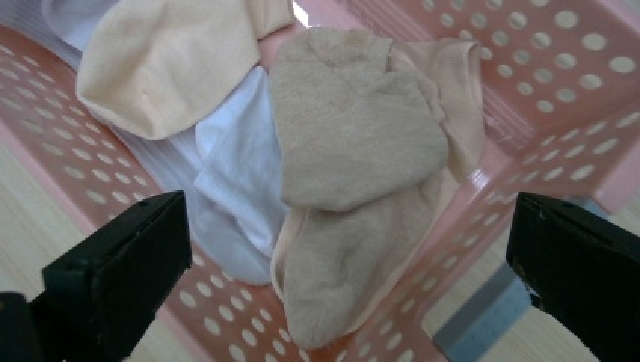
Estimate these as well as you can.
How far away from the viewer does the white sock @ (236, 181) sit? Tell me briefly. -> Roughly 176 millimeters.
Find the depth of the cream-coloured sock @ (162, 64). Tell me briefly. -> Roughly 194 millimeters from the viewpoint.
Estimate, in the real 3D scene, the distance from the white sock @ (236, 181) to the cream-coloured sock @ (162, 64). Tell me briefly. -> Straight line: 87 millimeters.
Find the depth of the tan knitted sock @ (355, 136). Tell me briefly. -> 178 millimeters, roughly.
